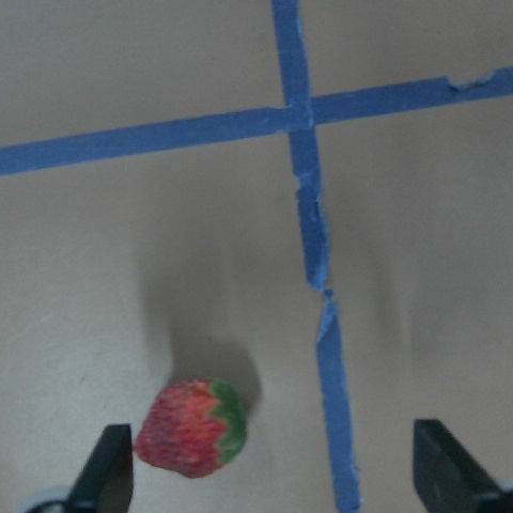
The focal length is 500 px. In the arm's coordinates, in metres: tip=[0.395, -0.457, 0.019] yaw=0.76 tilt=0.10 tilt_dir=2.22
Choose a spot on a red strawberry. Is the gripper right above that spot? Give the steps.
Red strawberry: pixel (193, 432)
Spot straight below the gripper: (264, 411)
Error right in the image ≈ -0.024 m
Error up in the image ≈ 0.002 m
Image right, in the arm's axes = (cos(yaw), sin(yaw)) = (cos(0.76), sin(0.76)) = (0.725, 0.689)
Image up, in the arm's axes = (-sin(yaw), cos(yaw)) = (-0.689, 0.725)
Move = error right × image right + error up × image up = -0.024 × (0.725, 0.689) + 0.002 × (-0.689, 0.725) = (-0.019, -0.015) m
Target = tip + move = (0.395, -0.457) + (-0.019, -0.015) = (0.376, -0.472) m
Length of the move = √((-0.019)² + (-0.015)²) = 0.024 m
Lined up (within 0.02 m)? 0.024 ≥ 0.02, so no
